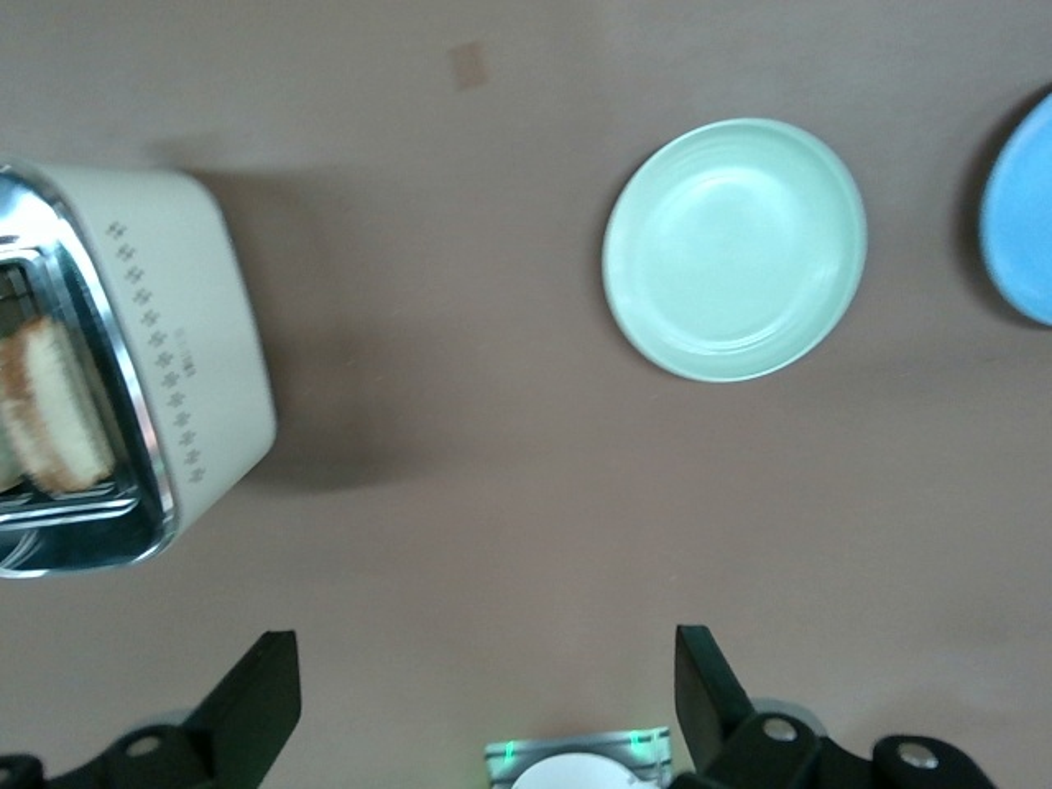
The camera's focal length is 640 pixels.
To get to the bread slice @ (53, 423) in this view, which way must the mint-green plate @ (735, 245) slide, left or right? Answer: Left
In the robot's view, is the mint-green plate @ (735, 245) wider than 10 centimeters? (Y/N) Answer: Y
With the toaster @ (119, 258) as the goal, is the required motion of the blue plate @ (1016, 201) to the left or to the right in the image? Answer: Left
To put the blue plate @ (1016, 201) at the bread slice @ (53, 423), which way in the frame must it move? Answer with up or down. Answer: Down
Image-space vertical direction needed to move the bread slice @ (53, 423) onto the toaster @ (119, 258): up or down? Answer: Up
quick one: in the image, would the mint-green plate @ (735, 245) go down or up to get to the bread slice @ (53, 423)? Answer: Down
